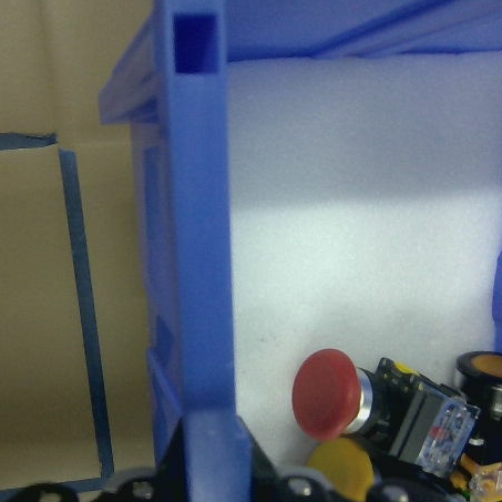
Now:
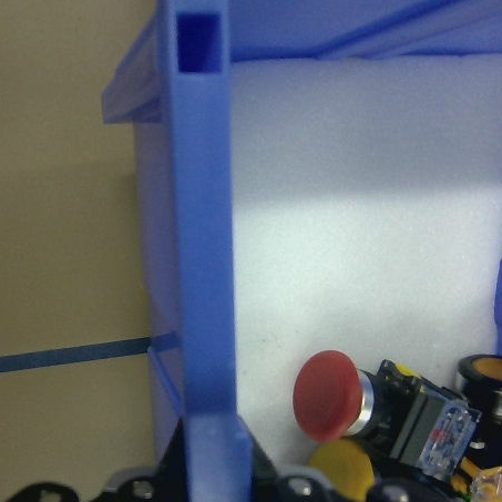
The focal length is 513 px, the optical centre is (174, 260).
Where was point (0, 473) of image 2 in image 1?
out of view
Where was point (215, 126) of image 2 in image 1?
moved
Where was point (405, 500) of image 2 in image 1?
on the gripper
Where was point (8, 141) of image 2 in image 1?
out of view
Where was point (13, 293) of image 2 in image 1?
out of view
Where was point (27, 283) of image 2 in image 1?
out of view
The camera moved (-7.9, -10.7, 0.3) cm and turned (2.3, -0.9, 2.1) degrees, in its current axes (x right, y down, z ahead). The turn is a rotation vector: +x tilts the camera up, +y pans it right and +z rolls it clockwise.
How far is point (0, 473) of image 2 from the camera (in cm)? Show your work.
Same point in image 1: out of view, so can't triangulate
Depth by eye ≈ 31.7 cm
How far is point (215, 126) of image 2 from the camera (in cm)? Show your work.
Same point in image 1: it moved, so can't triangulate
Depth by eye ≈ 9.2 cm
